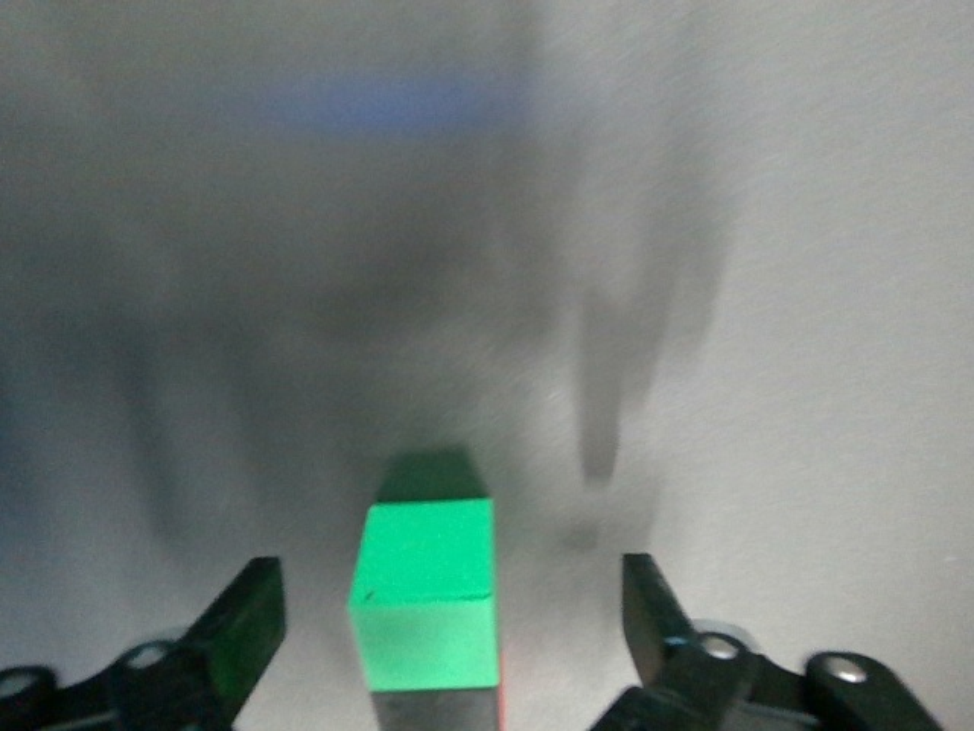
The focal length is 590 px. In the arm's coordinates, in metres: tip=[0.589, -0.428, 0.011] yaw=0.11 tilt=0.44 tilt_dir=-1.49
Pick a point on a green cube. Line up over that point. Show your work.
Green cube: at (426, 593)
Going straight down, the gripper lands at: (454, 595)
Gap right in the picture ≈ -0.005 m
Gap up in the picture ≈ 0.023 m
Picture right, in the arm's axes = (cos(yaw), sin(yaw)) = (cos(0.11), sin(0.11)) = (0.994, 0.110)
Picture up, in the arm's axes = (-sin(yaw), cos(yaw)) = (-0.110, 0.994)
Move = gap right * picture right + gap up * picture up = -0.005 * (0.994, 0.110) + 0.023 * (-0.110, 0.994) = (-0.008, 0.022) m
Goal = tip + move = (0.589, -0.428) + (-0.008, 0.022) = (0.581, -0.406) m
Length of the move = sqrt((-0.008)^2 + 0.022^2) = 0.023 m
Lined up before moving (within 0.02 m)? 0.023 >= 0.02, so no
